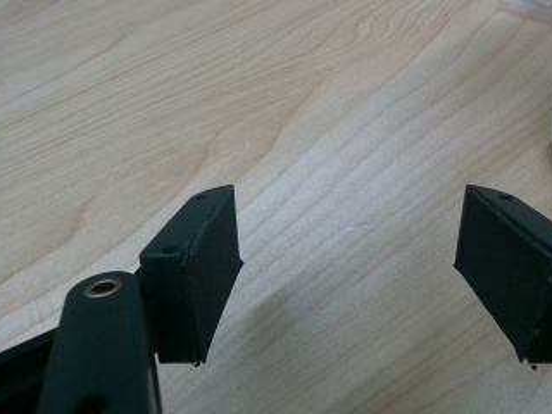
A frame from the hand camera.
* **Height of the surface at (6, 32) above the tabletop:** 0mm
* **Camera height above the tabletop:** 115mm
